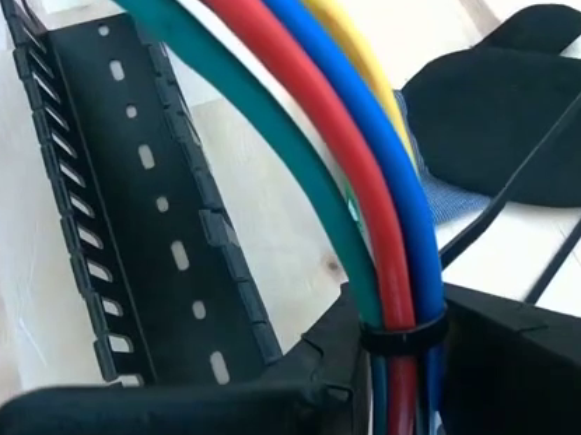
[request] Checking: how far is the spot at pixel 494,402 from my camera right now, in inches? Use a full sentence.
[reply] Relative to the camera, the spot at pixel 494,402 sits at a depth of 2.4 inches.
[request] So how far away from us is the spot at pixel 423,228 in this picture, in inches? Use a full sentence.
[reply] The depth of the spot at pixel 423,228 is 2.7 inches.
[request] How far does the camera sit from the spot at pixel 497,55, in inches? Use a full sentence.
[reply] Measured from the camera, the spot at pixel 497,55 is 8.1 inches away.
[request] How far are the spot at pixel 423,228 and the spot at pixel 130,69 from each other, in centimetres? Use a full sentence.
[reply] The spot at pixel 423,228 and the spot at pixel 130,69 sit about 20.1 centimetres from each other.
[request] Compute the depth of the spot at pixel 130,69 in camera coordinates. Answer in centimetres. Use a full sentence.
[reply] The camera sees the spot at pixel 130,69 at a depth of 22.8 centimetres.
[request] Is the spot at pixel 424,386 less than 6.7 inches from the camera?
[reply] Yes.
